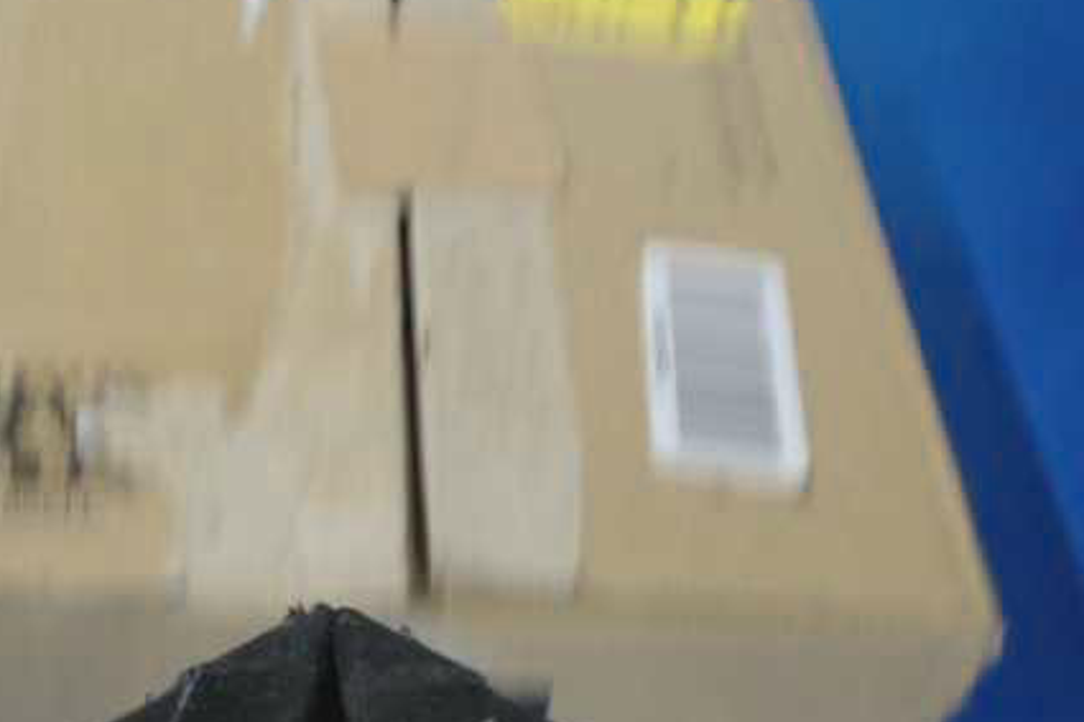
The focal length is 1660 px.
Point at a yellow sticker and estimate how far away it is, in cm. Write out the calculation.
Position in the image: (600, 6)
Edges: (503, 8), (748, 8)
Span in the image = 748 - 503 = 245 px
True span ≈ 6.0 cm
Depth = focal length · true span / span in the image = 1660 · 6.0 / 245 = 40.7 cm
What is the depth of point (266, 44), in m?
0.371
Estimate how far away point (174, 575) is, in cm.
27.7
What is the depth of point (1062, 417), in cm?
47.4
